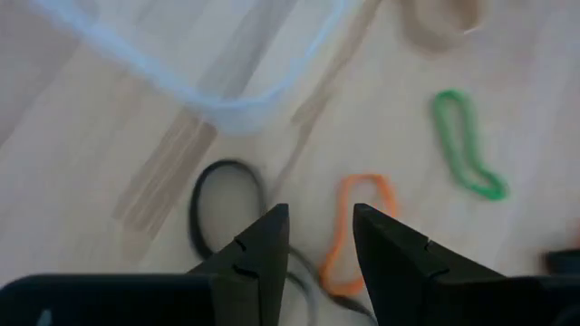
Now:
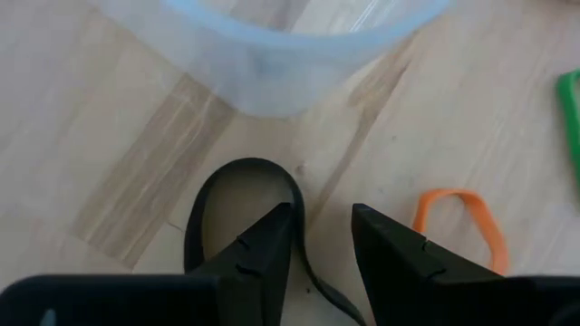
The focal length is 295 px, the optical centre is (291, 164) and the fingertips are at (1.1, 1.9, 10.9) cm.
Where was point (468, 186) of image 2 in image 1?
[375, 172]
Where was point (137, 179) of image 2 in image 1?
[155, 178]
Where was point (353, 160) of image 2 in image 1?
[297, 161]
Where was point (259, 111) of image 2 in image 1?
[234, 132]
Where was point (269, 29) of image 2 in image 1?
[238, 79]
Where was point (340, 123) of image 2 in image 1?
[287, 135]
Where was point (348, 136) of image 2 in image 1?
[293, 144]
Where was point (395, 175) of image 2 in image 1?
[326, 168]
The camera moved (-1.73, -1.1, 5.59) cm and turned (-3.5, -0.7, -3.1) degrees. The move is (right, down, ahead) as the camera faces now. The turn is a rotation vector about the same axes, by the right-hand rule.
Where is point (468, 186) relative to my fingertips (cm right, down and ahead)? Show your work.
Same point in image 1: (375, 172)
Lens distortion: small
With the camera's turn undone = (375, 172) rotated by (3.5, 0.7, 3.1) degrees = (379, 159)
Disparity in x = 379 - 468 = -89 px
Pixels from centre = 379 - 291 = 88 px
Depth = (focal length × move right - pixels from centre × move ahead) / disparity = (295 × (-1.73) - 88 × 5.59) / (-89) = (-510.35 - 491.92) / (-89) = -1002.27 / (-89) = 11.3 cm
Right of the camera = (x - centre x) × depth / focal length = (468 - 291) × 11.3 / 295 = 6.8 cm
Down from the camera = (y - centre y) × depth / focal length = (186 - 164) × 11.3 / 295 = 0.8 cm
Offset = (right, down, depth) - fingertips = (6.8, 0.8, 11.3) - (1.1, 1.9, 10.9) = (5.7, -1.1, 0.4) cm
Between the fingers? no
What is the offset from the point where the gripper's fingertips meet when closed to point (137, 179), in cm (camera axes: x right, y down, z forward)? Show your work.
Same point in image 1: (155, 178)
Lens distortion: small
With the camera's turn undone = (155, 178) rotated by (3.5, 0.7, 3.1) degrees = (159, 153)
Disparity in y = 153 - 179 = -26 px
Pixels from centre = 153 - 164 = -11 px
Depth = (focal length × move down - pixels from centre × move ahead) / disparity = (295 × (-1.1) - (-11) × 5.59) / (-26) = (-324.5 - (-61.49)) / (-26) = -263.01 / (-26) = 10.1 cm
Right of the camera = (x - centre x) × depth / focal length = (137 - 291) × 10.1 / 295 = -5.3 cm
Down from the camera = (y - centre y) × depth / focal length = (179 - 164) × 10.1 / 295 = 0.5 cm
Offset = (right, down, depth) - fingertips = (-5.3, 0.5, 10.1) - (1.1, 1.9, 10.9) = (-6.4, -1.4, -0.8) cm
Between the fingers? no
